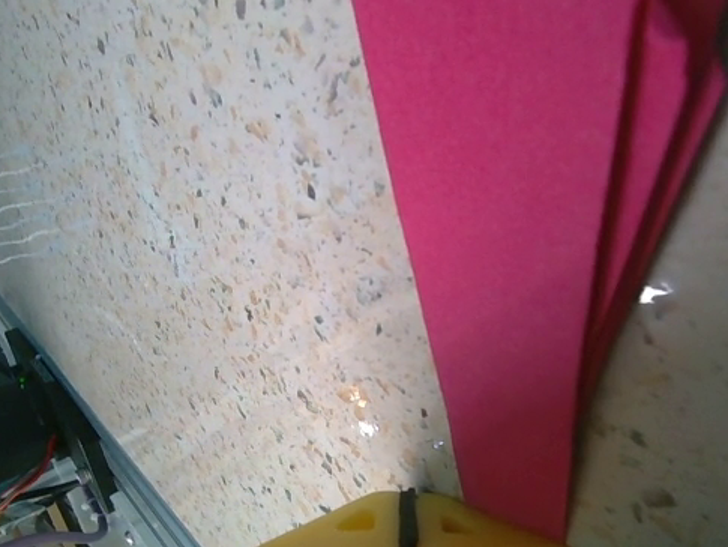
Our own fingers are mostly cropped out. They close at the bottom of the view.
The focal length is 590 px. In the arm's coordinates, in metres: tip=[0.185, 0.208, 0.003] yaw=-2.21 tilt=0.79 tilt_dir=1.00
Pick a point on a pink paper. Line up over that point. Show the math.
Pink paper: at (496, 41)
Going straight down, the gripper lands at: (425, 516)
Gap right in the image ≈ 0.010 m
Gap up in the image ≈ 0.071 m
Image right, in the arm's axes = (cos(yaw), sin(yaw)) = (cos(-2.21), sin(-2.21)) = (-0.597, -0.803)
Image up, in the arm's axes = (-sin(yaw), cos(yaw)) = (0.803, -0.597)
Move = gap right * image right + gap up * image up = 0.010 * (-0.597, -0.803) + 0.071 * (0.803, -0.597) = (0.051, -0.050) m
Target = tip + move = (0.185, 0.208) + (0.051, -0.050) = (0.236, 0.158) m
Length of the move = sqrt(0.051^2 + (-0.050)^2) = 0.071 m
Lined up before moving (within 0.02 m)? 0.071 >= 0.02, so no
